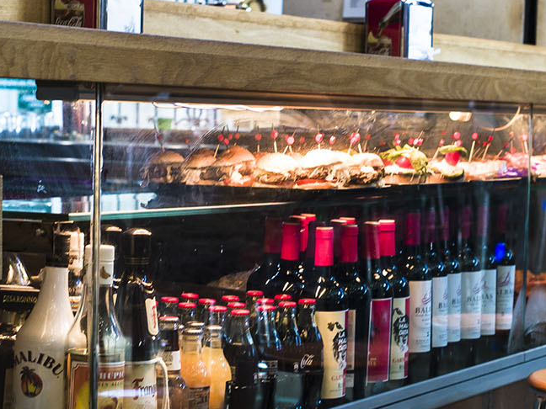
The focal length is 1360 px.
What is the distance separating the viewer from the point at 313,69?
2.04 m

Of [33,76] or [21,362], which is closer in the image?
[33,76]

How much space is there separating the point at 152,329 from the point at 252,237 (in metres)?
0.32

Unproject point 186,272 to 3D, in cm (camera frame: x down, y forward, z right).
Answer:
(10, 208, -13)

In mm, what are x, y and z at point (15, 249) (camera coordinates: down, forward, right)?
(62, 1896, -353)

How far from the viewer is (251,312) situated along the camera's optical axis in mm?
2261

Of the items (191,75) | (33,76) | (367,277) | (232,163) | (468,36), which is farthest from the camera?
(468,36)

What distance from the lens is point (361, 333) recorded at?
2531mm

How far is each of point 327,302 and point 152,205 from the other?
570 mm

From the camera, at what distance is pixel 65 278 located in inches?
73.4

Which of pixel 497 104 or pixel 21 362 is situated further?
pixel 497 104

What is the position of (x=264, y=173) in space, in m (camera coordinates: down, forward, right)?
(-0.05, 2.26, -0.01)

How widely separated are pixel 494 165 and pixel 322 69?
2.90ft

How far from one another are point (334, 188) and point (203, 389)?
1.64 ft

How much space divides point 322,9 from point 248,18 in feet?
6.92

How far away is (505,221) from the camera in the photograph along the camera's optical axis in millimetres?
2934

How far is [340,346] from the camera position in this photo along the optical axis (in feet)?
8.04

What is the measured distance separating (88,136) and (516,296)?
1.46 meters

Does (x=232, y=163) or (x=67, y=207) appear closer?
(x=67, y=207)

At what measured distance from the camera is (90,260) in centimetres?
183

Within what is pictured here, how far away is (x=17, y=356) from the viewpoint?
190cm

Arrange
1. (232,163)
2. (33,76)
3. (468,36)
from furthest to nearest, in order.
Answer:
(468,36) → (232,163) → (33,76)

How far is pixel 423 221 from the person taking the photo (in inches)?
107
